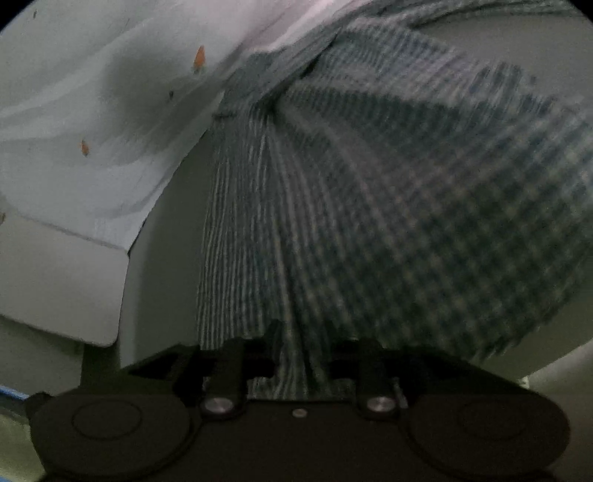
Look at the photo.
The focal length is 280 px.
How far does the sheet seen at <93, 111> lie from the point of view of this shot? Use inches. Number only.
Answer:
18.8
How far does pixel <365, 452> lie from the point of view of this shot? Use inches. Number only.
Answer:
1.6
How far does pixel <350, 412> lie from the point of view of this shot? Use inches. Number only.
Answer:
2.1
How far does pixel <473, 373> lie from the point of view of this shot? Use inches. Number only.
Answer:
2.4
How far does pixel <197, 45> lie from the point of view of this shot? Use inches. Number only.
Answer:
17.5
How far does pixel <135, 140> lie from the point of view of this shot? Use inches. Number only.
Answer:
23.5
